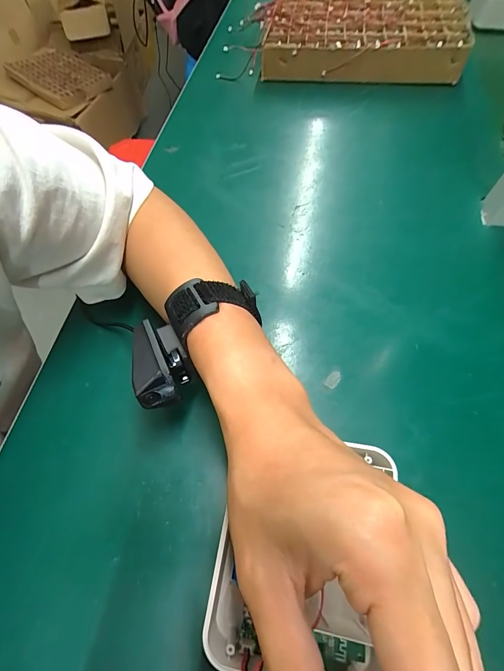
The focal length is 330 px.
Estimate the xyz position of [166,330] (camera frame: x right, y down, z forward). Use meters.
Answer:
(-0.063, -0.002, 0.232)

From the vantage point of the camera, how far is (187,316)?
0.666 ft

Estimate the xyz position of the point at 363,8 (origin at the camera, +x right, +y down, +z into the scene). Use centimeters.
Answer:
(17.3, -52.2, 58.6)

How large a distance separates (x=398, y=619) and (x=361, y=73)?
2.112 feet

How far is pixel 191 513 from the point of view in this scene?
22.5 cm

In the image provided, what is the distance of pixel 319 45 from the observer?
506 millimetres

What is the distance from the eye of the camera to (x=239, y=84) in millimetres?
567

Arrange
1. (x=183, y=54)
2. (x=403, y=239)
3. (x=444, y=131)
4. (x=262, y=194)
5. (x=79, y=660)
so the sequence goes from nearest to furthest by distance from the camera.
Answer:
(x=79, y=660) → (x=403, y=239) → (x=262, y=194) → (x=444, y=131) → (x=183, y=54)

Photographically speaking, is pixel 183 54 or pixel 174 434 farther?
pixel 183 54

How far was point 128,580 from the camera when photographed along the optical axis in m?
0.203

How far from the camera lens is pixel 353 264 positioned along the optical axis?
1.151ft

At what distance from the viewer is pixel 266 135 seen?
478 millimetres

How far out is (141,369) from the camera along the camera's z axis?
0.710 feet

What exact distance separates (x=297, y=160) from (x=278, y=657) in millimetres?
464

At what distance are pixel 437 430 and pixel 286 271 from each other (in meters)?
0.194

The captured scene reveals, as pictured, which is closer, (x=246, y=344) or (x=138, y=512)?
(x=246, y=344)

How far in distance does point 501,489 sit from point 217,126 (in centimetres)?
54.0

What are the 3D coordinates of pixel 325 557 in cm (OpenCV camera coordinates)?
(2.2, 7.0, 9.9)

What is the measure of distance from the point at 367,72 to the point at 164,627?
2.272 feet

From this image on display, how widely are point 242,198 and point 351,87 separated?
29.7 centimetres

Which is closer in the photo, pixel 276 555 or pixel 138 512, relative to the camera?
pixel 276 555

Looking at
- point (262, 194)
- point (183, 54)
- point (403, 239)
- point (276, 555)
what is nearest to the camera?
point (276, 555)

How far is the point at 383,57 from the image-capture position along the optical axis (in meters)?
0.511
